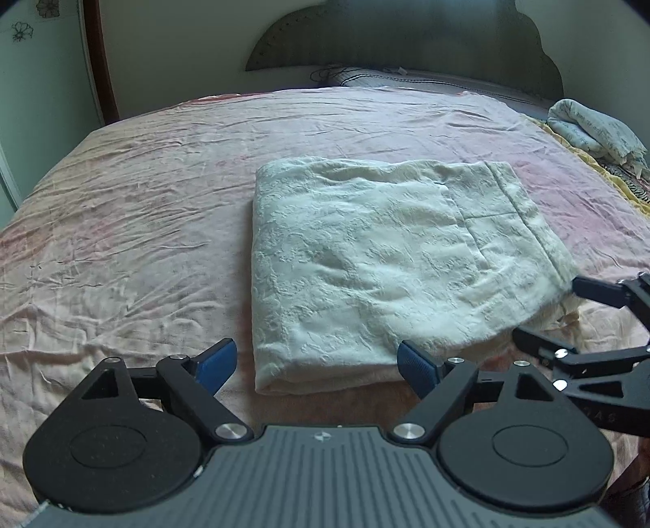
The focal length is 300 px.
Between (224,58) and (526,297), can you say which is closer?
(526,297)

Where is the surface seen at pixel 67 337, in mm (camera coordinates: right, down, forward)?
(-213, 53, 181)

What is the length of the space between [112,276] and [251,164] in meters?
0.226

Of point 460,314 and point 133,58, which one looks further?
point 133,58

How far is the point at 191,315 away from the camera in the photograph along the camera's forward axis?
0.208 m

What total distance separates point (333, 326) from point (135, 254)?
0.701ft

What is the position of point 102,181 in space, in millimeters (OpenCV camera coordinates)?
(-333, -140, 353)

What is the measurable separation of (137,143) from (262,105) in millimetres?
268

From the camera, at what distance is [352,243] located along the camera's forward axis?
0.199m

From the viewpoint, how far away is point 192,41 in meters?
0.969

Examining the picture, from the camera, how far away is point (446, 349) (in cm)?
15.2

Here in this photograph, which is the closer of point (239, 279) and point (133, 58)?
point (239, 279)

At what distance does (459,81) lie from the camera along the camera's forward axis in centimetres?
118.4

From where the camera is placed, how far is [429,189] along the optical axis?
0.848 feet

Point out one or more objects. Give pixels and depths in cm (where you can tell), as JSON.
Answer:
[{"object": "grey pillow", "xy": [406, 79], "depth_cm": 103.3}, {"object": "bundled light cloth", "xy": [593, 130]}, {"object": "pink bedsheet", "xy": [121, 227], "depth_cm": 27.9}, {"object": "white textured pants", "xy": [377, 264], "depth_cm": 18.8}, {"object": "green wall", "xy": [41, 81]}, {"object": "dark headboard", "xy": [365, 36], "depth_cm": 105.3}]

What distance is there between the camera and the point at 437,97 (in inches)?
25.63

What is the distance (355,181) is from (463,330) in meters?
0.168

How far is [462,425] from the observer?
5.9 centimetres
